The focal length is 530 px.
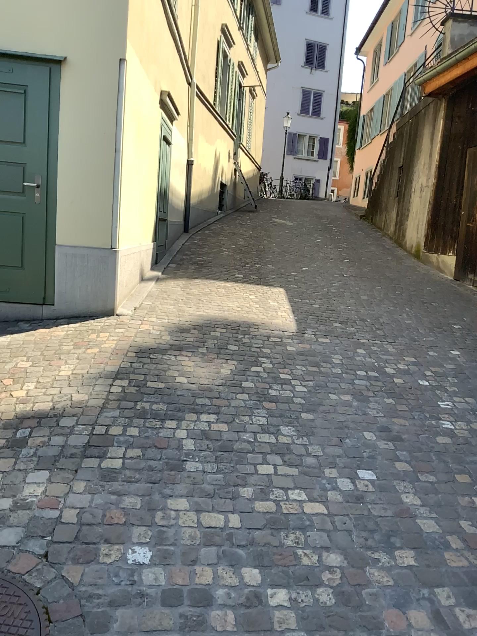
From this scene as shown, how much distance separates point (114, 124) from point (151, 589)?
13.1 ft

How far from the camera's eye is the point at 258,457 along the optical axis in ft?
9.37

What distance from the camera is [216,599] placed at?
1.90 m

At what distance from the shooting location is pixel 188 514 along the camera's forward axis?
2344mm

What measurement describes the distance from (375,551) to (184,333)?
2.78 metres

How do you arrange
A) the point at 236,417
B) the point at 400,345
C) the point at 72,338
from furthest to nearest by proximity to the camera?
the point at 400,345
the point at 72,338
the point at 236,417

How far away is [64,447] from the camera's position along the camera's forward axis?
9.05ft

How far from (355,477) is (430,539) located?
51 cm

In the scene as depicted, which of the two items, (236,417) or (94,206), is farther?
(94,206)

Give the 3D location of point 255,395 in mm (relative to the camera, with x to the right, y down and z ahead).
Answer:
(112, 539, 3615)

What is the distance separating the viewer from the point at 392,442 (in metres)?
3.16

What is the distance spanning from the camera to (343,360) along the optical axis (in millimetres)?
4457

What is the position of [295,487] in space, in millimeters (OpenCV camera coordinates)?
(279, 848, 2627)

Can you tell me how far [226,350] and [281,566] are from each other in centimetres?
241

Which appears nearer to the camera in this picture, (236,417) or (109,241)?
(236,417)

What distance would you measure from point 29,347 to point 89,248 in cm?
114

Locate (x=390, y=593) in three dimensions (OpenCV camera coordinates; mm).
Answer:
(575, 1060, 2020)

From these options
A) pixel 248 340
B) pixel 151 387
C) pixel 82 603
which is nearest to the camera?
pixel 82 603

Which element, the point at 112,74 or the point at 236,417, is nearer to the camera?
the point at 236,417

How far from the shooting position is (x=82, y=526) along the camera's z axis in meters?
2.20

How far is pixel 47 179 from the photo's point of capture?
183 inches

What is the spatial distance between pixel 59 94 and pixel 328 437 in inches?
143

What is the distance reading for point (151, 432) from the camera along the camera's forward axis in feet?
9.77
